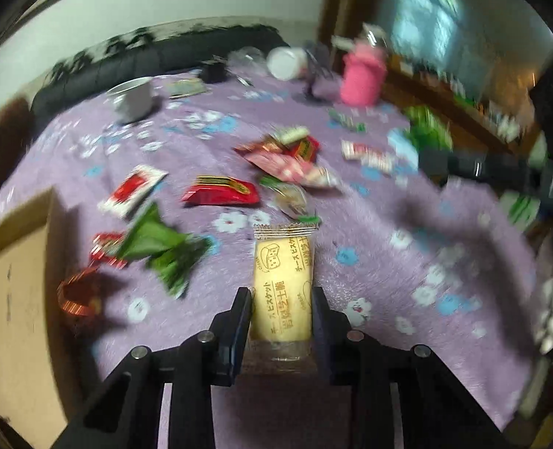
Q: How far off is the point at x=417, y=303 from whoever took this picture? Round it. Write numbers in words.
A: Sixteen centimetres.
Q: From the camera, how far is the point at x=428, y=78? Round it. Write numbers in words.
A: Eighty-five centimetres.
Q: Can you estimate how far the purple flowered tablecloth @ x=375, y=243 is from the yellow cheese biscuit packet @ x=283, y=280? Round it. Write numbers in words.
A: Eleven centimetres.
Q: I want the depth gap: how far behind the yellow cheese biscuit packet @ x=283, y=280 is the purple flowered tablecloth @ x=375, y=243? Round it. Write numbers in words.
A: Seven centimetres.
